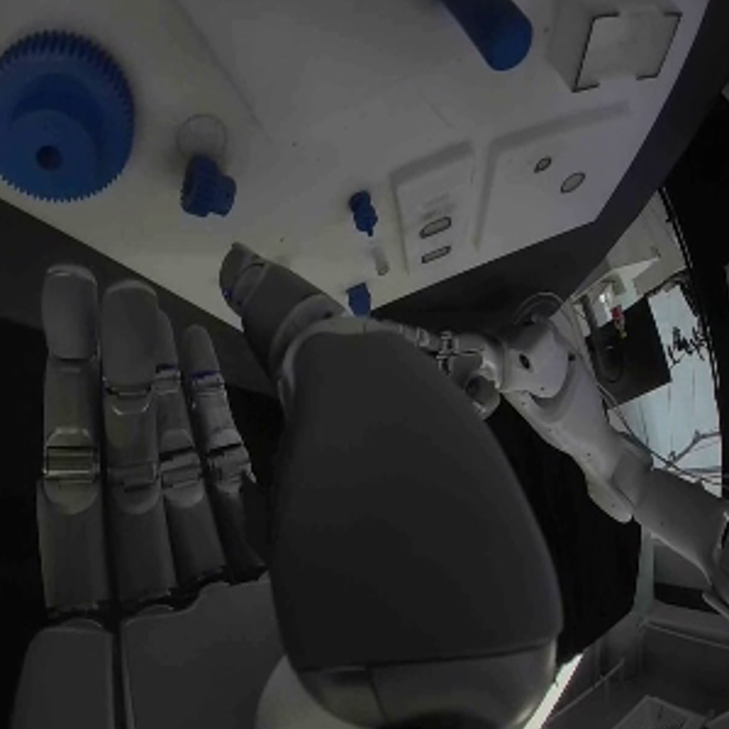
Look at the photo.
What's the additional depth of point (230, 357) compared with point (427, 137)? 18.5 cm
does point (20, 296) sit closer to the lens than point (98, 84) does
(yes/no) no
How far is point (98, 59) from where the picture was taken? 6.6 cm
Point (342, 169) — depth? 17.1 cm
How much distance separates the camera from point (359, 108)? 14.0 cm
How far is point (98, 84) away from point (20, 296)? 16.0 cm
